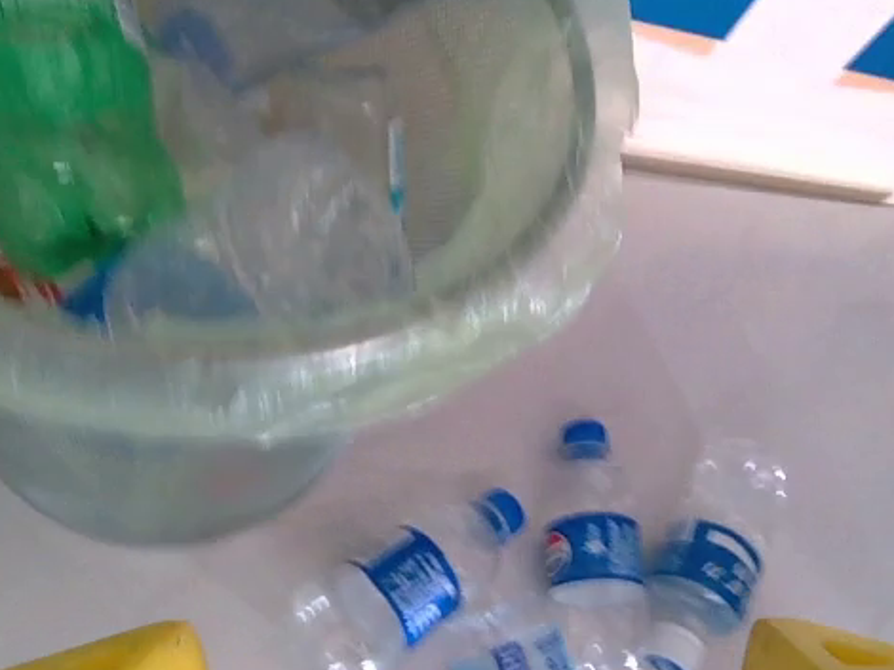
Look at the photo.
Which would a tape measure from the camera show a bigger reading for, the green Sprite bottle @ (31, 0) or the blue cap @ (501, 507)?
the blue cap
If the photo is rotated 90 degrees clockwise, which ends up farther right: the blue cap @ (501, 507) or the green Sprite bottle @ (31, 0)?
the green Sprite bottle
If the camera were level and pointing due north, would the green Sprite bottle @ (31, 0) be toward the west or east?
west
